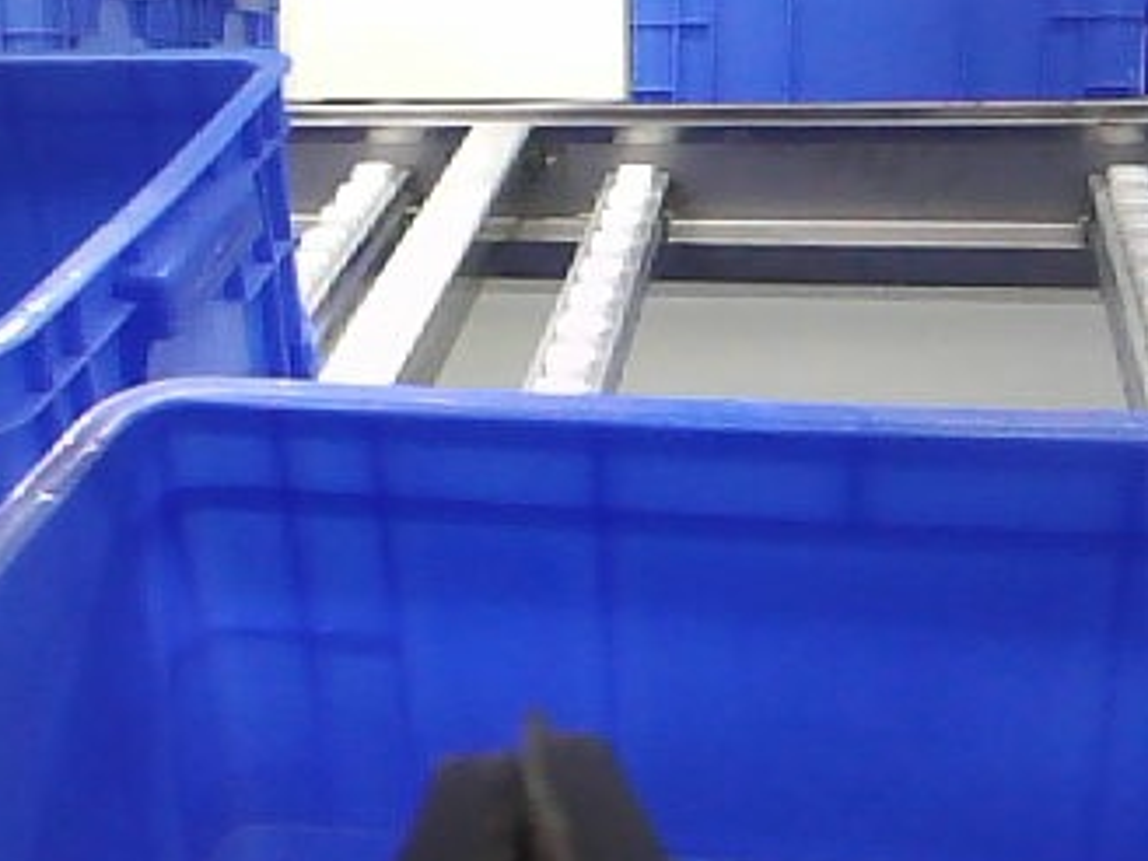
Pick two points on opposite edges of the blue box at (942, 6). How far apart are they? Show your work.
Real span: about 36.6 cm
Edge pixels: (632, 11), (1147, 4)
Span in the image = sqrt((1147 - 632)^2 + (11 - 4)^2) = 515 px
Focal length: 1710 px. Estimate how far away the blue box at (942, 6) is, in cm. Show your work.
Distance from the camera = focal length * real span / span in the image = 1710 * 36.6 / 515 = 121.5 cm
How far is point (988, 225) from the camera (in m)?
1.000
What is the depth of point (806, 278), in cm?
102.0
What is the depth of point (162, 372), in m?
0.625
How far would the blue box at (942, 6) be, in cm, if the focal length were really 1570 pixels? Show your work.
Distance from the camera = focal length * real span / span in the image = 1570 * 36.6 / 515 = 111.6 cm
